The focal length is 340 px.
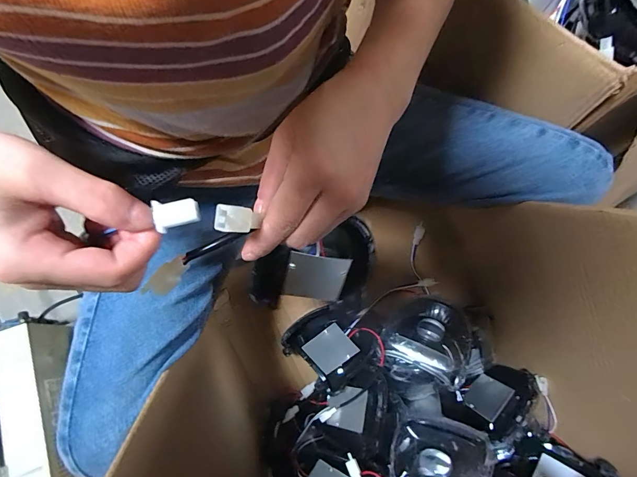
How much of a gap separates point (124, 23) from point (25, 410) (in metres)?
0.666

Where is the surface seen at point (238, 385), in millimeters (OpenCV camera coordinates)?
(-116, 216, 491)

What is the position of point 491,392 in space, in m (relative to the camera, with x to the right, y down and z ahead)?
(0.292, 0.261, 0.564)

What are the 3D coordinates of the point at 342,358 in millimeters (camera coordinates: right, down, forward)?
(39, 194, 540)

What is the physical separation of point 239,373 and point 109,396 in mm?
230

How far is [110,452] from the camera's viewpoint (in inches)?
11.31

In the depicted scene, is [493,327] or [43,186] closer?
[43,186]

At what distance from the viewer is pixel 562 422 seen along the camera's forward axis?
0.496 m

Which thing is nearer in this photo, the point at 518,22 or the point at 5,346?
the point at 518,22

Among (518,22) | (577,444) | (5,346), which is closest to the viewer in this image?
(518,22)

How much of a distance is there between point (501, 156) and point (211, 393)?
1.402 ft

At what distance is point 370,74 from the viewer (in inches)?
7.87

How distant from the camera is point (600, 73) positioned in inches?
12.59

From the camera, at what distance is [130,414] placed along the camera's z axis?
29.7cm

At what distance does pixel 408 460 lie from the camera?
1.430ft

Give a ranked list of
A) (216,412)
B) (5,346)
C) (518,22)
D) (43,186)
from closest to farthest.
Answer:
(43,186) < (518,22) < (216,412) < (5,346)

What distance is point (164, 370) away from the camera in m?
0.328

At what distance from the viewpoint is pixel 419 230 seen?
1.853 feet

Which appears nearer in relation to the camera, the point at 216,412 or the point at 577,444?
the point at 216,412

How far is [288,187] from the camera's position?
19.0 centimetres

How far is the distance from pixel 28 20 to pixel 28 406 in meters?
0.643

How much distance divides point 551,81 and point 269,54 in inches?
11.80

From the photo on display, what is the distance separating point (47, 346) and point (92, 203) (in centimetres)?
70.2
